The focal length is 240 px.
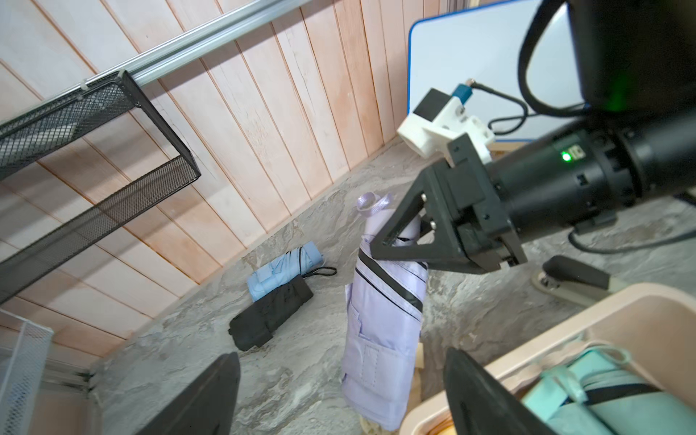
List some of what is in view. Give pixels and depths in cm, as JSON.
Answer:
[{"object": "folded lilac fabric umbrella", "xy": [384, 319], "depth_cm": 18.6}]

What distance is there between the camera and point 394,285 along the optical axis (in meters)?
0.19

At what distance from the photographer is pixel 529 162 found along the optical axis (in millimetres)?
138

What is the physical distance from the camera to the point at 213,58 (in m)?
0.42

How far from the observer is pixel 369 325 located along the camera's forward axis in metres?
0.19

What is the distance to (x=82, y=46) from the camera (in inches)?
13.07

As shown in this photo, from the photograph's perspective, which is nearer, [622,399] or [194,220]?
[622,399]

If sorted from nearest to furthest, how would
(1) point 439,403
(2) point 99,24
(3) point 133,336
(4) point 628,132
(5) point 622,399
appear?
(4) point 628,132
(1) point 439,403
(5) point 622,399
(2) point 99,24
(3) point 133,336

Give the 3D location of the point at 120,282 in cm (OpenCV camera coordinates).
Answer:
(-44.9, 11.3, 49.4)

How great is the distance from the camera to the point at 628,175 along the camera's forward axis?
114mm

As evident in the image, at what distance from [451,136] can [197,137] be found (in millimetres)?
458

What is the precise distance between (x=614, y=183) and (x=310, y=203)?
1.853 ft

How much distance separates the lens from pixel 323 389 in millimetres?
373

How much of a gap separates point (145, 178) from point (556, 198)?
0.51m

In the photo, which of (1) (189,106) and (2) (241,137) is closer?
(1) (189,106)

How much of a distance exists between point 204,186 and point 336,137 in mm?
325

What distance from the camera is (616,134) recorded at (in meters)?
0.12

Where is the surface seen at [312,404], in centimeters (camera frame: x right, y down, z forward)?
(-4.4, 25.5, 36.6)
